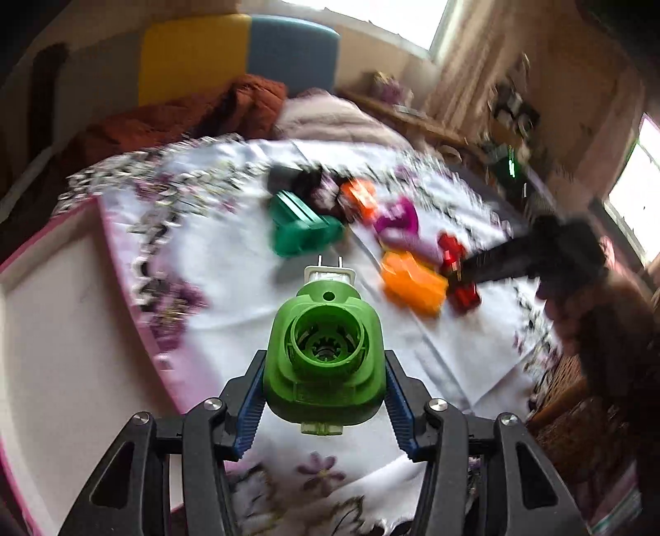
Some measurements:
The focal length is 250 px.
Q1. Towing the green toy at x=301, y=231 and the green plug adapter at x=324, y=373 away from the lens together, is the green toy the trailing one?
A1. No

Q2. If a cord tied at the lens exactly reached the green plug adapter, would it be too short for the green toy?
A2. Yes

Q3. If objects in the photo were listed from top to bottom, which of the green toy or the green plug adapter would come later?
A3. The green plug adapter

